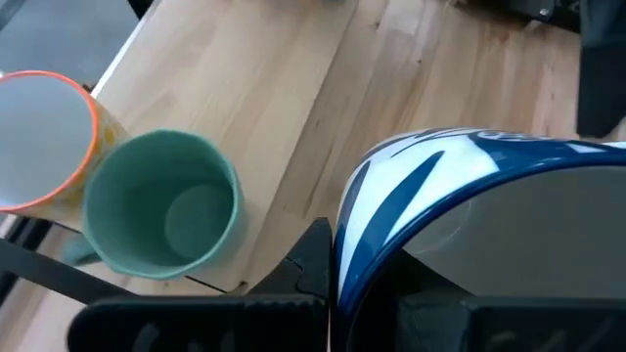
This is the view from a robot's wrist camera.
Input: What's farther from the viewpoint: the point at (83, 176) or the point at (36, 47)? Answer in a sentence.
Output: The point at (36, 47) is further away.
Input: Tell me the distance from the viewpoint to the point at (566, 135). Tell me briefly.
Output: 36.8 cm or so.
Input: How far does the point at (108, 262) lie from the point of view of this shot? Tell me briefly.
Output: 16.5 cm or so.
